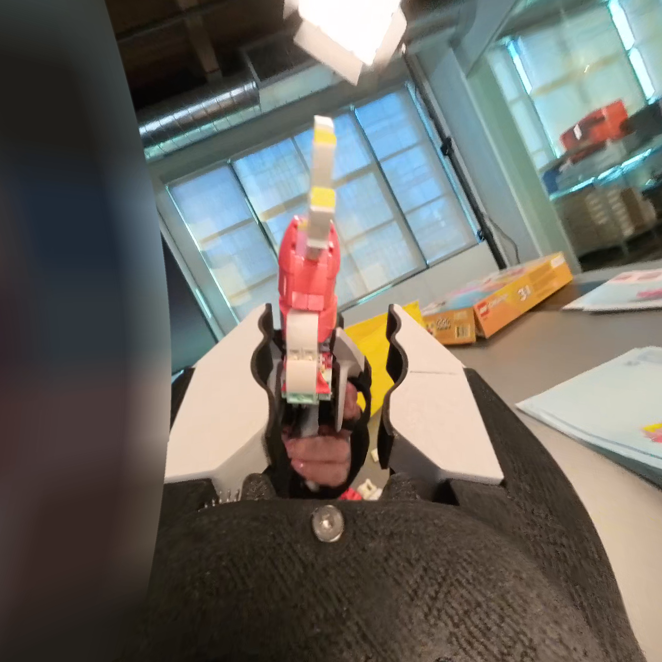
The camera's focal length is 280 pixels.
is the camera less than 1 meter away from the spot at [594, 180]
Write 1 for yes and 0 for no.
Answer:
0
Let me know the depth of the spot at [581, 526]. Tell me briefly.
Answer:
Looks like 0.05 meters.
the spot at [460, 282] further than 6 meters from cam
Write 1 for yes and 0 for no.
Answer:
0
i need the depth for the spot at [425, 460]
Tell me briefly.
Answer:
Close to 0.06 meters.
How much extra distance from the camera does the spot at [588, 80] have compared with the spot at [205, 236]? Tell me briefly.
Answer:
Approximately 0.48 meters.
